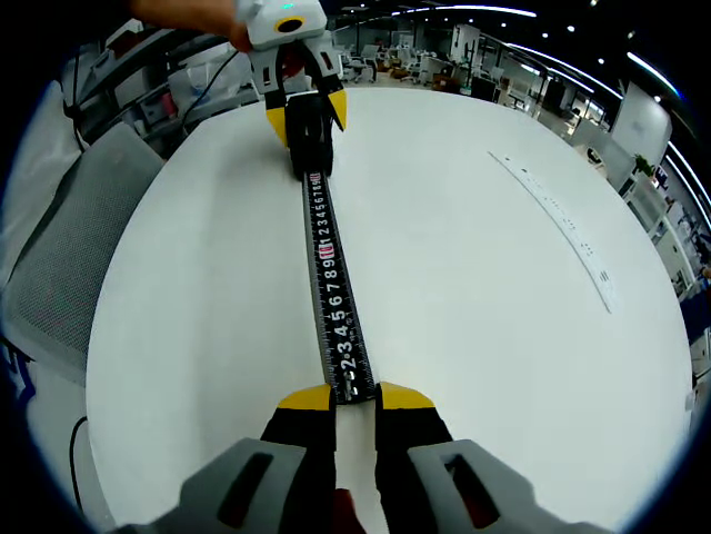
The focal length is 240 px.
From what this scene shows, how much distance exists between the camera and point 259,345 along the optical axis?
0.137 m

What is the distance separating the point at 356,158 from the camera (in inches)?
10.14

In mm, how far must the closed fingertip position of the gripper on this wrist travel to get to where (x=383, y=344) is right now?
27

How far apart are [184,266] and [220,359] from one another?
0.328ft

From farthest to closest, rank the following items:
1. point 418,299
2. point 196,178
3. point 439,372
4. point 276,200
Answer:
point 196,178
point 276,200
point 418,299
point 439,372

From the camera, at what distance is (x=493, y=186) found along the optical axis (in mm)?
242

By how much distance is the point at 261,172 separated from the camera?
244 millimetres

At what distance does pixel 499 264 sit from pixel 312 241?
15.5cm

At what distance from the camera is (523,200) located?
0.232m

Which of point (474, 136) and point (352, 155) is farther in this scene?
point (474, 136)

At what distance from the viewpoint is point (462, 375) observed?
0.129m

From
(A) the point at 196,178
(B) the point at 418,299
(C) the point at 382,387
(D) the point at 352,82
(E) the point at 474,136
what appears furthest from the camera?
(D) the point at 352,82

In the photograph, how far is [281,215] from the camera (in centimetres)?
20.2

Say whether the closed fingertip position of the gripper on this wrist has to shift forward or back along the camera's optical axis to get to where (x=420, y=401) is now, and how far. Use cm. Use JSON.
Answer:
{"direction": "back", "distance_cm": 4.1}

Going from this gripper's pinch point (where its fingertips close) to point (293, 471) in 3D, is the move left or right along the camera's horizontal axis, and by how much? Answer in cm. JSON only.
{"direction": "left", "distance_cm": 2.1}

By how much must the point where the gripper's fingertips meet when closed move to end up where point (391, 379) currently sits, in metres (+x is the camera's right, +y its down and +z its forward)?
(0.015, 0.000, 0.003)

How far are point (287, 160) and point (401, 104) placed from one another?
0.338 m

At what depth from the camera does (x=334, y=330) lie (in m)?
0.131

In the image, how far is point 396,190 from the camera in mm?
223

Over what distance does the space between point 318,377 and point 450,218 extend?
6.85 inches

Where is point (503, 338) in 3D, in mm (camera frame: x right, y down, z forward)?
(103, 45, 141)

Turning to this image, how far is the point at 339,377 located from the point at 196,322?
0.117 metres

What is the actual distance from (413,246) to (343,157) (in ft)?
0.507

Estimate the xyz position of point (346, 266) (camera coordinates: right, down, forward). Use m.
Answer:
(-0.009, -0.006, 0.157)

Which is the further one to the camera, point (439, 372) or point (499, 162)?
point (499, 162)

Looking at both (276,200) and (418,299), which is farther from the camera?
(276,200)

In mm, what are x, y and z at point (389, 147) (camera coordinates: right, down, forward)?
(39, -169, 278)
